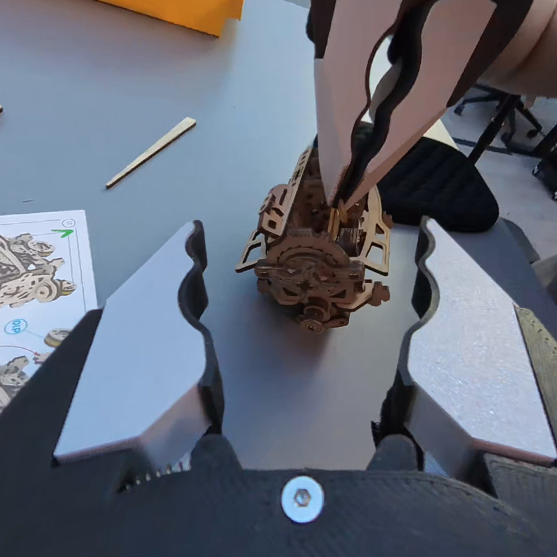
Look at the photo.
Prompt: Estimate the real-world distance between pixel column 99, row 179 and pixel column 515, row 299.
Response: 32.3 cm

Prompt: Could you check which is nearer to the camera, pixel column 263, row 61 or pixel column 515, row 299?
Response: pixel column 515, row 299

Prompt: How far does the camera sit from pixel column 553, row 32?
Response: 26.0 cm

